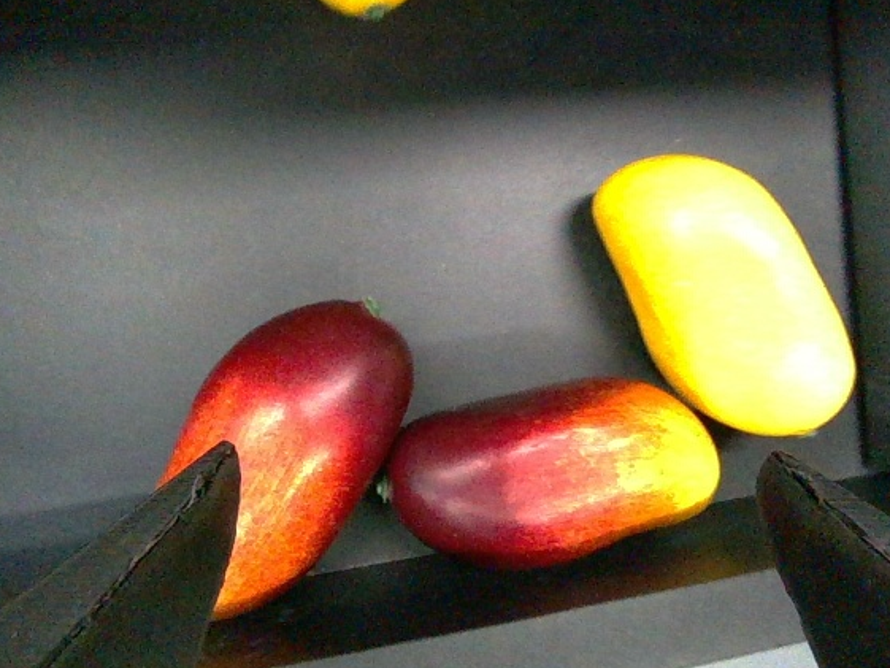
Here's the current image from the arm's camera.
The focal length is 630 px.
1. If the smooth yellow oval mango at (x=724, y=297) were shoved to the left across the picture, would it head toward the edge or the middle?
the middle
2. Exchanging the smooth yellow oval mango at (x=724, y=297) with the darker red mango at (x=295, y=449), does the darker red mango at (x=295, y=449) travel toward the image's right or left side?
right
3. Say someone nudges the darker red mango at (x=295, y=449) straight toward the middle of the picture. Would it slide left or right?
right
